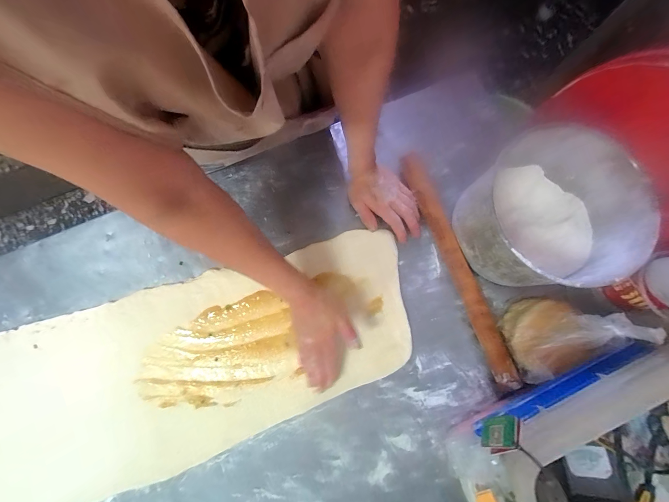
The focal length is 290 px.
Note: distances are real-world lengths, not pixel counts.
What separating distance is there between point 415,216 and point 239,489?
0.514 metres

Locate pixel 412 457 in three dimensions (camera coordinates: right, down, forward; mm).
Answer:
(120, 316, 443)

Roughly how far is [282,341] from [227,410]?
0.133m

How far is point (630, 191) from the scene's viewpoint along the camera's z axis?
1.337 ft

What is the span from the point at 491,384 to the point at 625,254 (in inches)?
10.34

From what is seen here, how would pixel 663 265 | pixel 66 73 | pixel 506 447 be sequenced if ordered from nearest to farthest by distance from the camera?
pixel 66 73, pixel 506 447, pixel 663 265

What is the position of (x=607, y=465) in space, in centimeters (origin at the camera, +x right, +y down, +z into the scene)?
(30.0, 23.6, 31.8)

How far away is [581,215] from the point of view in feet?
1.514

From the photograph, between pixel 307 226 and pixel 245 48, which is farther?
pixel 307 226

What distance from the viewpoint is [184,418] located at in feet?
1.483

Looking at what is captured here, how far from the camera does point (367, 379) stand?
1.519 ft

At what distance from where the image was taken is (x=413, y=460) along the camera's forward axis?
443 mm

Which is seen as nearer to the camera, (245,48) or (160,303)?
(245,48)

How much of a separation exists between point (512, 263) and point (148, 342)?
0.567 metres

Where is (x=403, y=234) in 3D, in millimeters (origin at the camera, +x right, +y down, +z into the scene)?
(118, -28, 495)

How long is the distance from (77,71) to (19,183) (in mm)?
2101

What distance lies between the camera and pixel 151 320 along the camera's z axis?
19.02 inches

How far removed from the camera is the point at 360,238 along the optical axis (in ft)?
1.670

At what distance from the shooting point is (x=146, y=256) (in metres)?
0.499

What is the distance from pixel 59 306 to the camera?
0.488m

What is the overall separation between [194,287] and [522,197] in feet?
1.910

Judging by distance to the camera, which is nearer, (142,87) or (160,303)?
(142,87)

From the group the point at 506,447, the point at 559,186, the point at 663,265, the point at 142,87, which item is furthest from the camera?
the point at 559,186
